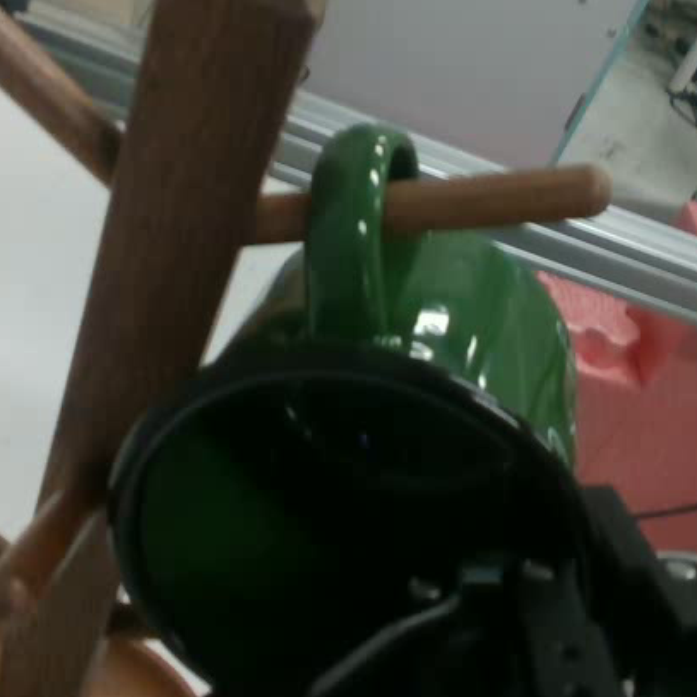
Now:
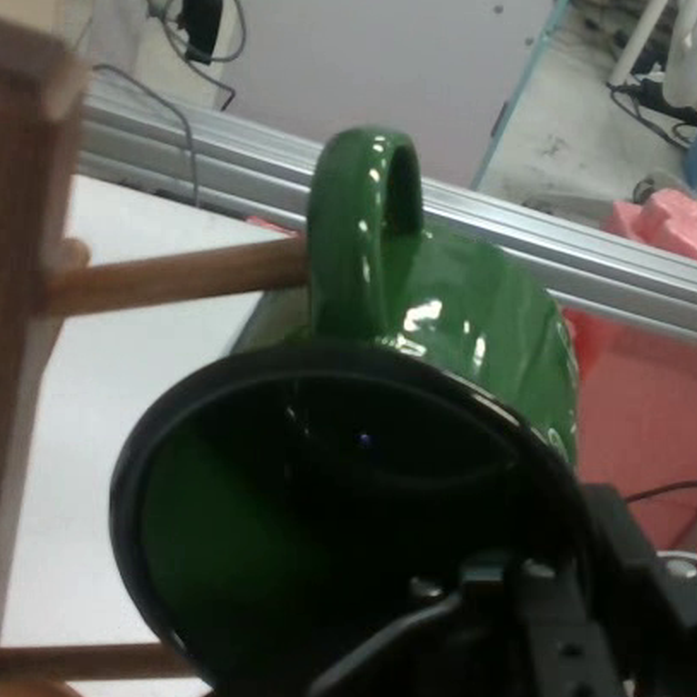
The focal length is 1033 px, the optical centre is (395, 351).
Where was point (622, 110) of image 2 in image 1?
[681, 117]
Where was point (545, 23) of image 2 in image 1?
[629, 15]
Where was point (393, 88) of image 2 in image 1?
[468, 76]
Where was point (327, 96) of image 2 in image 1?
[402, 82]
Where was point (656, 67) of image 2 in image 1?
out of view
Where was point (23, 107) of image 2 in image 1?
out of view
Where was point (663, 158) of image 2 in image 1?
out of view
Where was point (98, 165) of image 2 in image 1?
hidden
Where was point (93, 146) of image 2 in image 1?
hidden
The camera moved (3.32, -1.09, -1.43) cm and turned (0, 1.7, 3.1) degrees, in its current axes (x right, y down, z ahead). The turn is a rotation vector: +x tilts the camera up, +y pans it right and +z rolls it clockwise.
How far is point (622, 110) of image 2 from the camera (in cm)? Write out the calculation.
Same point in image 1: (681, 117)
Lens distortion: small
Corrected for the turn = (681, 117) rotated by (0, -1.7, -3.1) degrees = (635, 105)
Disparity in x = 635 − 622 = 13 px
Pixels from centre = 635 − 395 = 240 px
Depth = (focal length × move right − pixels from centre × move ahead) / disparity = (1033 × 3.32 − 240 × (-1.43)) / 13 = (3429.56 − (-343.2)) / 13 = 3772.76 / 13 = 290.2 cm
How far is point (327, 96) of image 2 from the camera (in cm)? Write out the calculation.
Same point in image 1: (402, 82)
Lens distortion: small
Corrected for the turn = (402, 82) rotated by (0, -1.7, -3.1) degrees = (357, 83)
Disparity in x = 357 − 327 = 30 px
Pixels from centre = 357 − 395 = -38 px
Depth = (focal length × move right − pixels from centre × move ahead) / disparity = (1033 × 3.32 − (-38) × (-1.43)) / 30 = (3429.56 − 54.34) / 30 = 3375.22 / 30 = 112.5 cm
